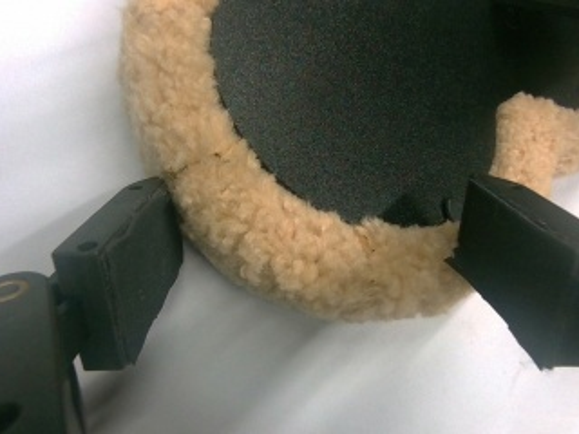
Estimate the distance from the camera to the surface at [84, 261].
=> 6.2 centimetres
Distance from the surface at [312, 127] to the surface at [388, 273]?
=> 4.1 centimetres
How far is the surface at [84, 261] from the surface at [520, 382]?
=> 14.0 centimetres
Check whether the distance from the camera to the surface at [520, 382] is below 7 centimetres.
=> no
